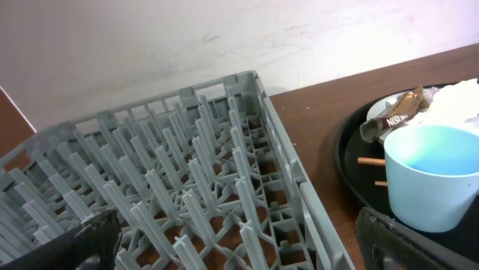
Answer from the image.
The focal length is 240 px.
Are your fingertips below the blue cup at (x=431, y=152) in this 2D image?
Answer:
Yes.
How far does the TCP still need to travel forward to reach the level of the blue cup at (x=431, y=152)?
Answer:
About 13.8 cm, forward only.
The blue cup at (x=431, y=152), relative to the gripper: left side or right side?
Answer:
Going by the photo, right.
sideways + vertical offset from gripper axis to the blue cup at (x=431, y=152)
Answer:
The gripper should go 19.1 cm to the right and 4.8 cm down.
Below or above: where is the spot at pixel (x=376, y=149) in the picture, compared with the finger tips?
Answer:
The spot at pixel (x=376, y=149) appears above the finger tips in the picture.
